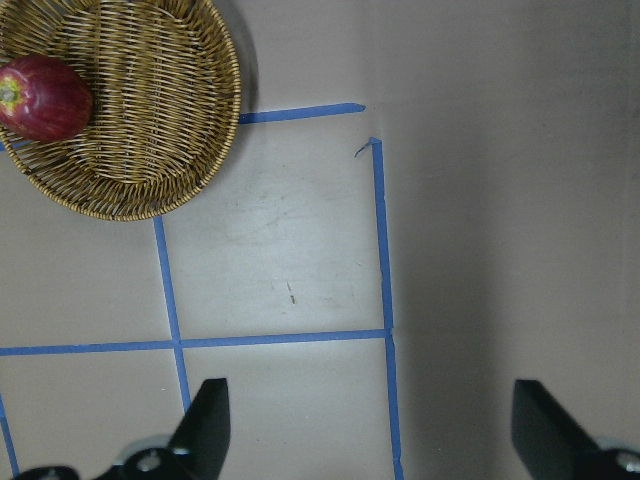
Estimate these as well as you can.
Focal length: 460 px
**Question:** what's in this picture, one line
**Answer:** A gripper's view of a greyish surface marked with blue tape, with a wicker basket holding a red fruit at the upper left.

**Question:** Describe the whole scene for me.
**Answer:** A round woven basket sits at the upper left of a plain greyish surface, with a dark red apple-like fruit inside it. Blue tape lines mark out a grid on the left and middle of the surface, while the right side is bare. Two dark gripper fingers show at the bottom edge.

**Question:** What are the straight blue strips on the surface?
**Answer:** They look like strips of blue tape laid out in a grid.

**Question:** Depth-wise, the basket seen at x=150, y=140 or the spot at pixel x=43, y=100: which comes first?
**Answer:** the spot at pixel x=43, y=100

